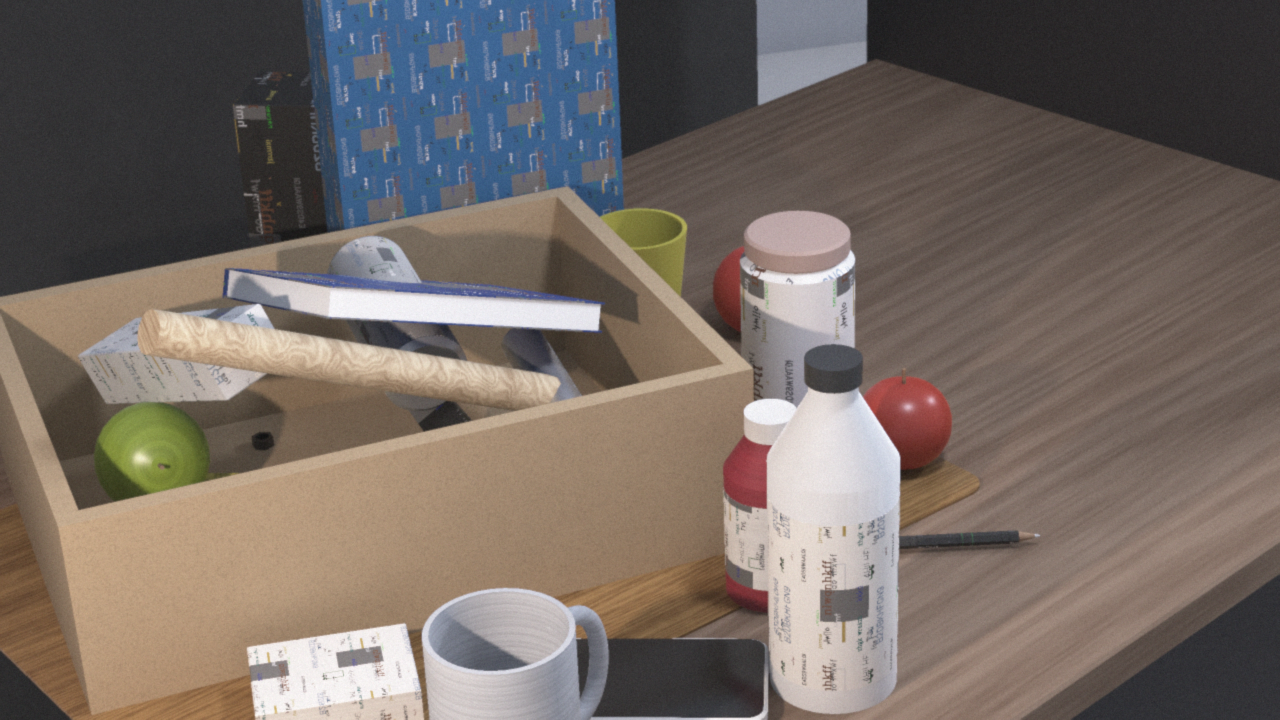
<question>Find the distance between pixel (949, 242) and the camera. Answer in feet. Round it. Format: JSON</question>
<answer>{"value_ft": 6}</answer>
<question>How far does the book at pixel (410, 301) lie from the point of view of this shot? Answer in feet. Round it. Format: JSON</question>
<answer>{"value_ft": 4}</answer>
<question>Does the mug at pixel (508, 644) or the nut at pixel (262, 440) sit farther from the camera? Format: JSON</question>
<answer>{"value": "nut"}</answer>
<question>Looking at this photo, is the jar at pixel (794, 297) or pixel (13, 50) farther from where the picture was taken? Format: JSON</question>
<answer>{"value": "pixel (13, 50)"}</answer>
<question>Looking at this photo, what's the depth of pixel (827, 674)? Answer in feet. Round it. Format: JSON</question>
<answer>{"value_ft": 4}</answer>
